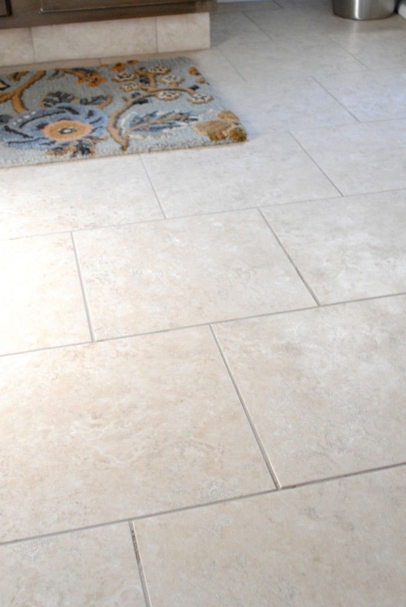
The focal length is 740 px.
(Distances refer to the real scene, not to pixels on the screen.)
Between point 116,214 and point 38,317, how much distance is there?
417 mm

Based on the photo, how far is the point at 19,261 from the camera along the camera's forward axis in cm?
158

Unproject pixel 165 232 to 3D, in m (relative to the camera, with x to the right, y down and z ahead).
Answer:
(-0.08, -0.16, 1.67)

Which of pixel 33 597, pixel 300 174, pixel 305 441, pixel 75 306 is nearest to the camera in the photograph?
pixel 33 597

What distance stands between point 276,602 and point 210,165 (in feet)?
4.20

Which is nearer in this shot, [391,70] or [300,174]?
[300,174]

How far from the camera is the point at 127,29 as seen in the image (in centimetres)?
269

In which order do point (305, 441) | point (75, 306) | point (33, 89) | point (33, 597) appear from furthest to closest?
point (33, 89) > point (75, 306) > point (305, 441) > point (33, 597)

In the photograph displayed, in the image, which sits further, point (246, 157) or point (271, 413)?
point (246, 157)

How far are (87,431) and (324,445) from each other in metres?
0.36

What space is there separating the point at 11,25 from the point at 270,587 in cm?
214

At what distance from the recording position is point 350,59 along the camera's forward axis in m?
2.65

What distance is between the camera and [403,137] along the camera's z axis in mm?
2105

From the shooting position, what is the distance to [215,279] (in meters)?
1.51

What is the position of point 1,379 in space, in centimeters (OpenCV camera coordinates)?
(-34, 13, 127)

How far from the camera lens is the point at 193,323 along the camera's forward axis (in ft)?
4.56

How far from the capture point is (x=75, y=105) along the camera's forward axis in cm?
231

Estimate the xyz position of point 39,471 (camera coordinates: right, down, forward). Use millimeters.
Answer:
(-238, 246, 1097)

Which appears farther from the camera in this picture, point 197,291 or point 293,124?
point 293,124

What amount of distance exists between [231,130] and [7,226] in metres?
0.71

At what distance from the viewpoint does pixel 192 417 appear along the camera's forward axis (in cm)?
119

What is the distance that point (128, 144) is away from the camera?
6.78ft

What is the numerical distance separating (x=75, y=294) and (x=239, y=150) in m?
0.78
